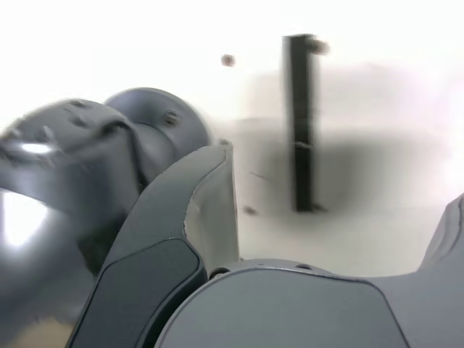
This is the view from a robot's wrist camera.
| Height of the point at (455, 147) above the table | 0.00 m |
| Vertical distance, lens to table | 0.22 m |
